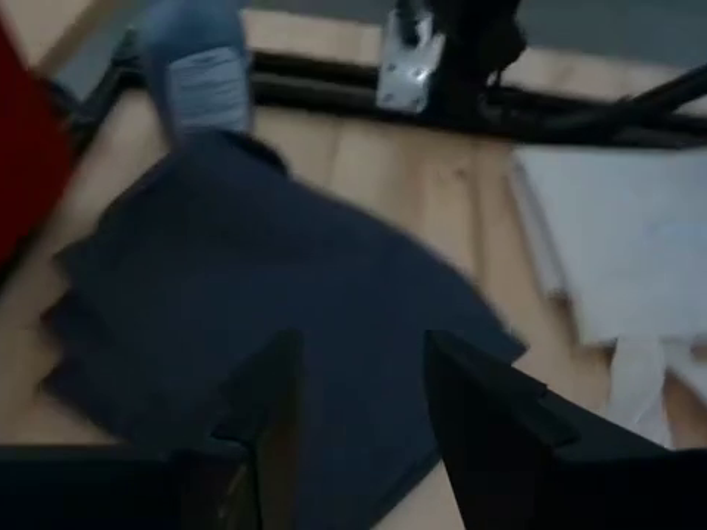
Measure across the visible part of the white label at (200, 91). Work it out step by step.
Physical span ≈ 6.4 cm
Edges: (171, 94), (246, 88)
Span in the image = √((246 − 171)² + (94 − 88)²) = 75 px
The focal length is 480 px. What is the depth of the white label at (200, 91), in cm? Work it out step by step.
Distance from the camera = focal length × physical span / span in the image = 480 × 6.4 / 75 = 41.0 cm
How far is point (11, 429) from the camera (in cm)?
32.7
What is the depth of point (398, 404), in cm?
33.8
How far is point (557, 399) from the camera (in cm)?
7.2
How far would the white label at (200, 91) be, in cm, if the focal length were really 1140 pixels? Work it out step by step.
Distance from the camera = focal length × physical span / span in the image = 1140 × 6.4 / 75 = 97.3 cm
